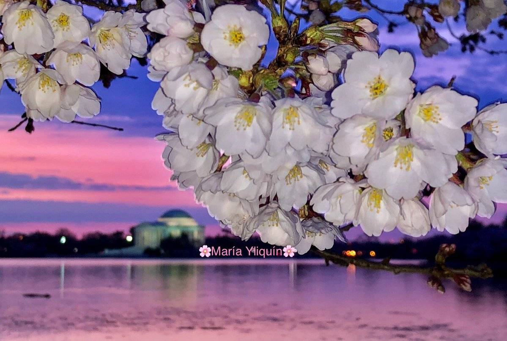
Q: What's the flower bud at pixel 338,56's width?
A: 9 mm
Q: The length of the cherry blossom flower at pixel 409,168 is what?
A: 32 mm
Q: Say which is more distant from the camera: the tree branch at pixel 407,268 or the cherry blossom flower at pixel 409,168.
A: the tree branch
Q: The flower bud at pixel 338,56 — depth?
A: 371 mm
